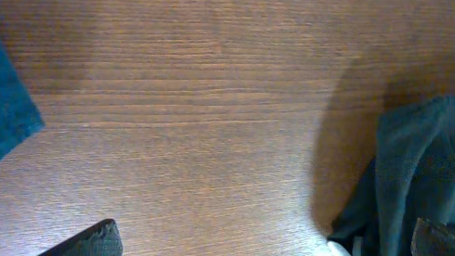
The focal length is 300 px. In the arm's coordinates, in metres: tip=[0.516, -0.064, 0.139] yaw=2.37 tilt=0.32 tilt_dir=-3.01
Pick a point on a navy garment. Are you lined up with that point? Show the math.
Navy garment: at (5, 114)
Going straight down, the gripper lands at: (230, 133)
Offset right in the image ≈ -0.123 m
Offset up in the image ≈ 0.026 m
Image right, in the arm's axes = (cos(yaw), sin(yaw)) = (cos(2.37), sin(2.37)) = (-0.717, 0.697)
Image up, in the arm's axes = (-sin(yaw), cos(yaw)) = (-0.697, -0.717)
Move = offset right · image right + offset up · image up = -0.123 · (-0.717, 0.697) + 0.026 · (-0.697, -0.717) = (0.070, -0.104) m
Goal = tip + move = (0.516, -0.064) + (0.070, -0.104) = (0.586, -0.168) m
Length of the move = √(0.070² + (-0.104)²) = 0.125 m
Lined up (within 0.02 m)? 0.125 ≥ 0.02, so no
